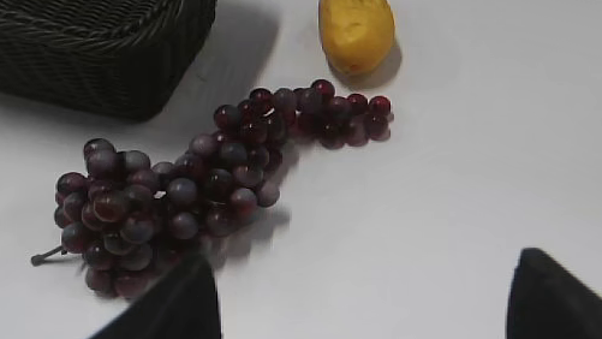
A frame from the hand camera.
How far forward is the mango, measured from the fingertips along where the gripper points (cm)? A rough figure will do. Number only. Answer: 37
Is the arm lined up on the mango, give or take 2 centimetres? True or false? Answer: true
